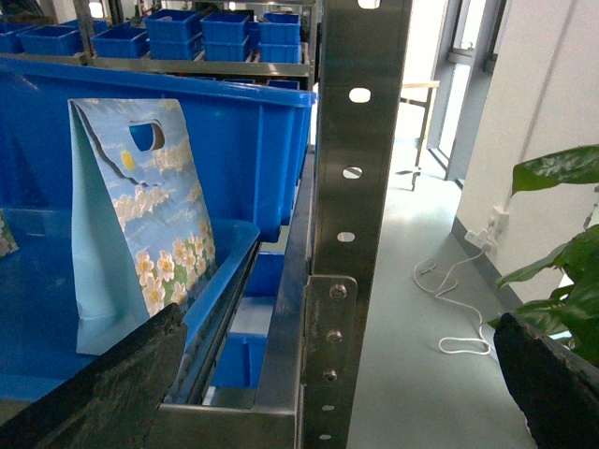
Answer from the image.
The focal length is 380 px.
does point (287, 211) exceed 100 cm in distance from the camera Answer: No.
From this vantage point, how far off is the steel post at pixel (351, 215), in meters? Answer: 0.262
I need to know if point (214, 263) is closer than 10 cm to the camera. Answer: No.
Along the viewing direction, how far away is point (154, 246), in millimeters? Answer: 231
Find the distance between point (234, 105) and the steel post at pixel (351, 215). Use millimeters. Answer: 191
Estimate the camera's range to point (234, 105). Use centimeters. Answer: 37.4
